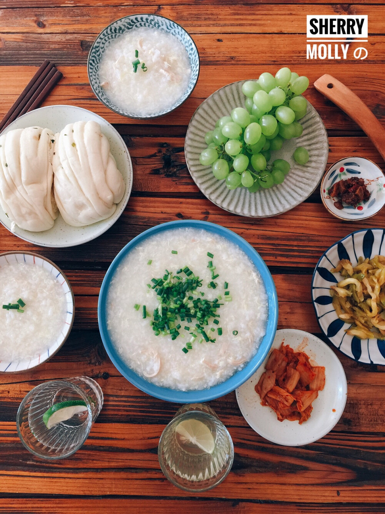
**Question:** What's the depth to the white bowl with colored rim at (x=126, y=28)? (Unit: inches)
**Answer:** Around 22.6 inches.

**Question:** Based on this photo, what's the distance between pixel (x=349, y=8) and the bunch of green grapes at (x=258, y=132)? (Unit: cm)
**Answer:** Best guess: 24.5 centimetres.

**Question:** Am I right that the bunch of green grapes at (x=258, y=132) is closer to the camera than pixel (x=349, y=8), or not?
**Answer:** Yes

